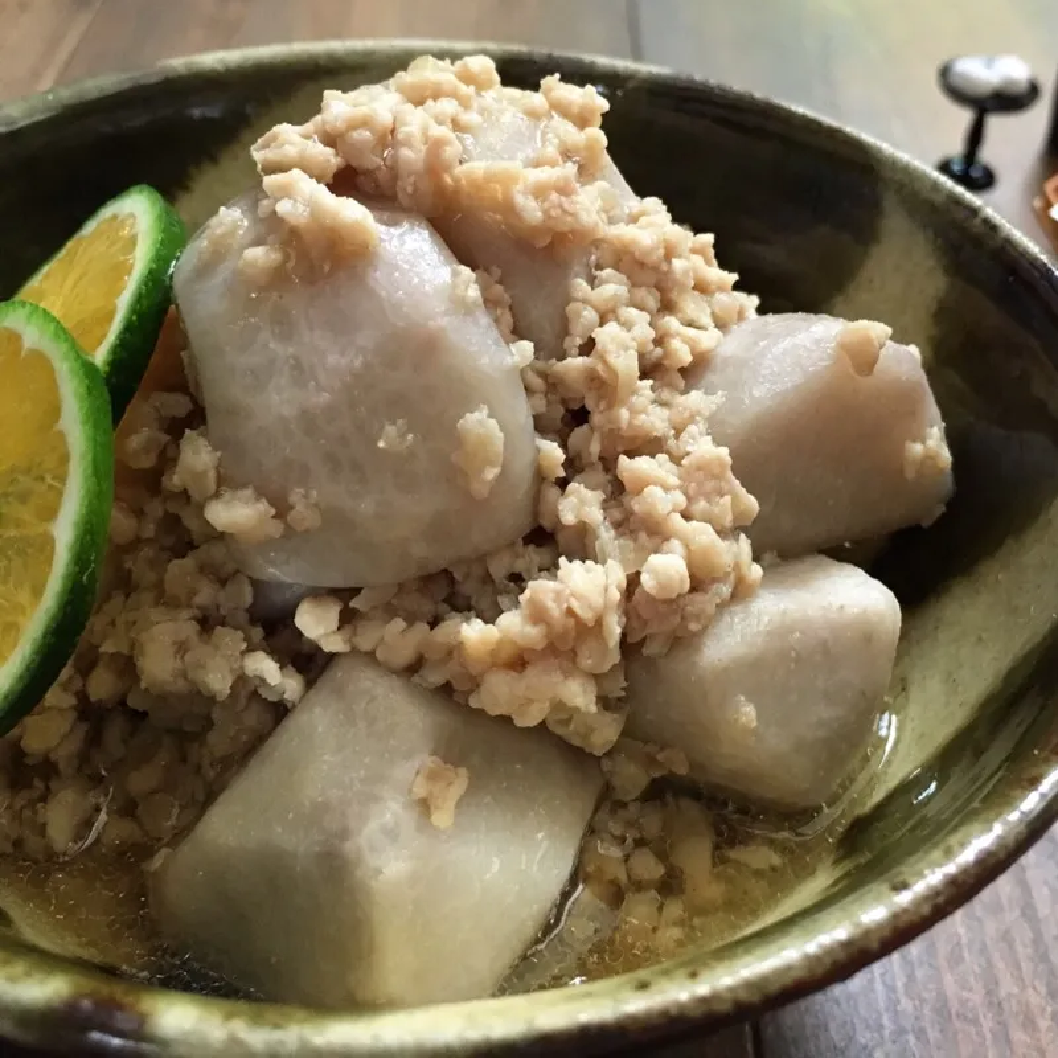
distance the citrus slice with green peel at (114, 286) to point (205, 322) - 0.019 m
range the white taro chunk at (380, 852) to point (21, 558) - 0.051 m
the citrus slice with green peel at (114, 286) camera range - 0.231 m
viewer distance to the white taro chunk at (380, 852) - 0.208 m
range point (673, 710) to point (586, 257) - 0.054 m
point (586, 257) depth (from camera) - 0.233 m
